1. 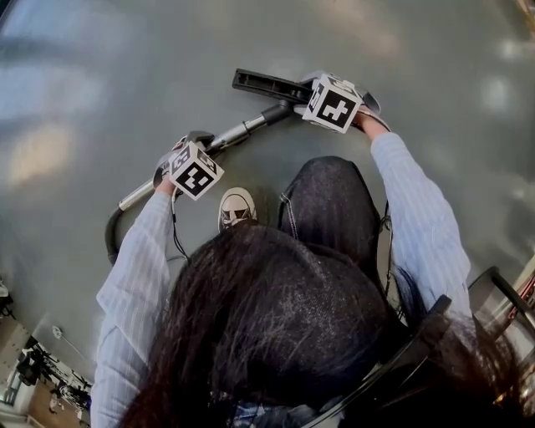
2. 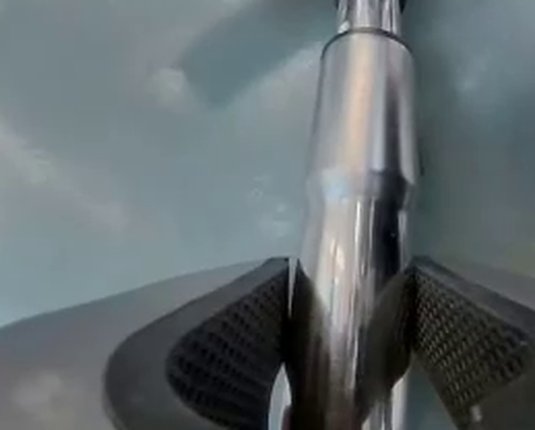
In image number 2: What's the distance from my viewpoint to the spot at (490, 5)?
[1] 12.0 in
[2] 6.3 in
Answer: [2]
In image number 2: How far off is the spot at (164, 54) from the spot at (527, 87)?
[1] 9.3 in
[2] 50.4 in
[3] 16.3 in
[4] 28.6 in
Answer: [1]
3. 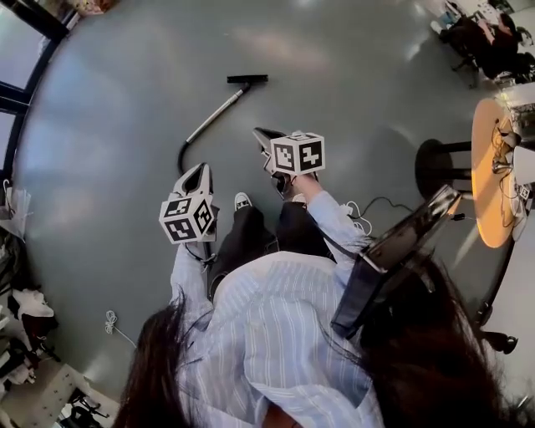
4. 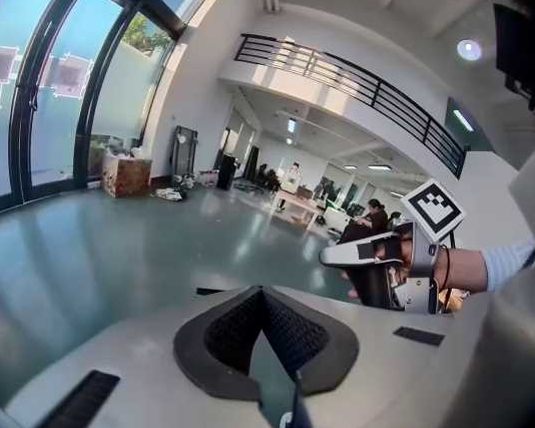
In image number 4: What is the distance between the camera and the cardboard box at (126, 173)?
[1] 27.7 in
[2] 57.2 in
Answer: [2]
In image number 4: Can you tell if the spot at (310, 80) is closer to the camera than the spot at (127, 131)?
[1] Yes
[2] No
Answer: [2]
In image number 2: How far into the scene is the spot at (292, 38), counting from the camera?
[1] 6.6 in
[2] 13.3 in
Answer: [1]
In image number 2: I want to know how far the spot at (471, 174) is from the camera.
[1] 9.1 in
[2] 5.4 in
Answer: [2]
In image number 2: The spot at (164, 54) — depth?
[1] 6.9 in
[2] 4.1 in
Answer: [1]
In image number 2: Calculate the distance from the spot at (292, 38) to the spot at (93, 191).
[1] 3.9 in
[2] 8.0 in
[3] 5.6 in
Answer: [3]
